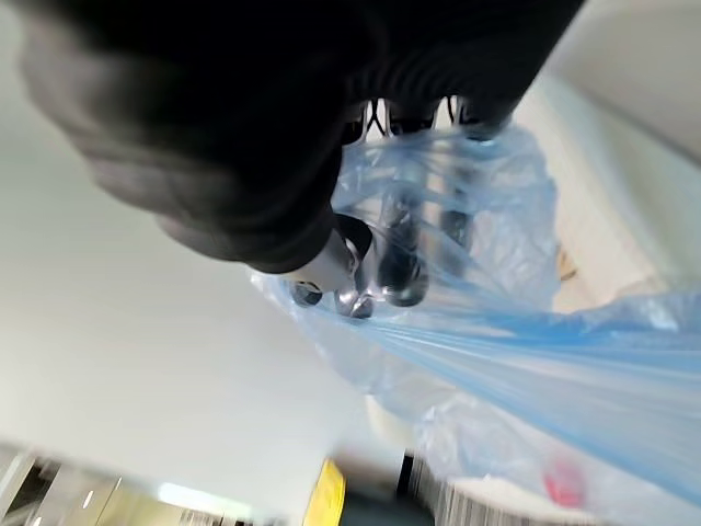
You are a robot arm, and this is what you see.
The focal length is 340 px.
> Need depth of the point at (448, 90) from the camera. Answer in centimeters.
The point at (448, 90) sits about 7.7 centimeters away.
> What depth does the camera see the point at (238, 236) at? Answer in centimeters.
7.0 centimeters or so.
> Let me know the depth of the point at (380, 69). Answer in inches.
2.7 inches or so.
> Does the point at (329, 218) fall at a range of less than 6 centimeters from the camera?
No
